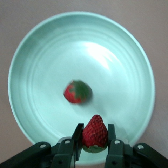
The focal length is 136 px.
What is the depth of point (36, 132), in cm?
20.1
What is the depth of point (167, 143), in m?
0.191
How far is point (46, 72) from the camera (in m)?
0.203
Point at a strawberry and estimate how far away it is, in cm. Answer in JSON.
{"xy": [94, 133], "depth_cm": 13.2}
